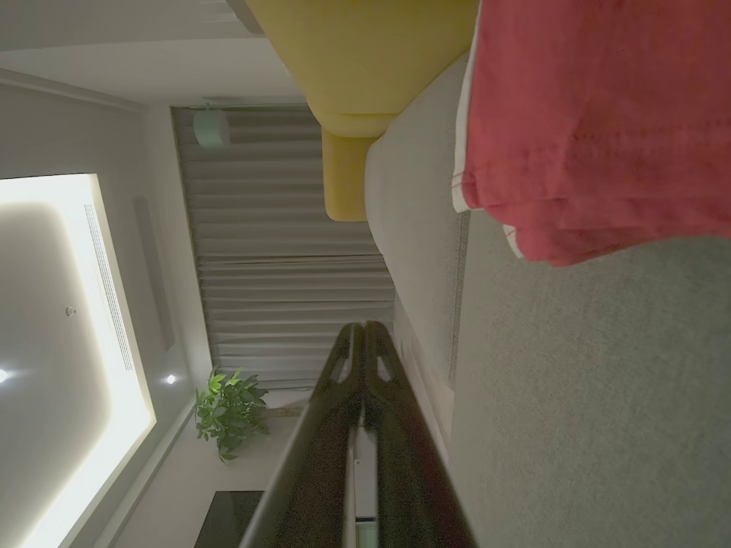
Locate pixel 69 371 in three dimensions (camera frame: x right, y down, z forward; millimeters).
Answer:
(-2155, 709, 2613)

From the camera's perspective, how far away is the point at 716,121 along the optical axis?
9.0 cm

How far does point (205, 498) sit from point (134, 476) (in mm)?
721

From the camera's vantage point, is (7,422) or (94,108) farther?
(94,108)

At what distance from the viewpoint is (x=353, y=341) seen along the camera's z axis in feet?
0.304

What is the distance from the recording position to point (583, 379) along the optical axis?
0.607 feet

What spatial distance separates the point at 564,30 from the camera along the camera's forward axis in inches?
4.61

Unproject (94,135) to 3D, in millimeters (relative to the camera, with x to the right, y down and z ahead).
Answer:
(-2018, -1034, 2802)

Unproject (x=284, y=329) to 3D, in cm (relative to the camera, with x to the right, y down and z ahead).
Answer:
(-88.9, 61.7, 407.4)

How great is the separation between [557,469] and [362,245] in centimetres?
363.4

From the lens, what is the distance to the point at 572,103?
117 mm

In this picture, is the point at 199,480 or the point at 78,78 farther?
the point at 199,480

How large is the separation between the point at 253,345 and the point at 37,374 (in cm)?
201.5

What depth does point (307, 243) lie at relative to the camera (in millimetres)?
3819

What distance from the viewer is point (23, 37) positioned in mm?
1594

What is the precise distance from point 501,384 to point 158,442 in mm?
4019

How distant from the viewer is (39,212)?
2.379 meters

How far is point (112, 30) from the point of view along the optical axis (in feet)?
5.255

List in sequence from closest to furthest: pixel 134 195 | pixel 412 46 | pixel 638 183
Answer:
pixel 638 183
pixel 412 46
pixel 134 195

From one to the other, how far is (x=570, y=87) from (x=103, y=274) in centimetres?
349.6

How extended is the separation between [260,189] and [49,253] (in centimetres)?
177.8

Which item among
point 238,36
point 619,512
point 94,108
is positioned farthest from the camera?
point 94,108

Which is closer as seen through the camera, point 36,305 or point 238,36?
point 238,36
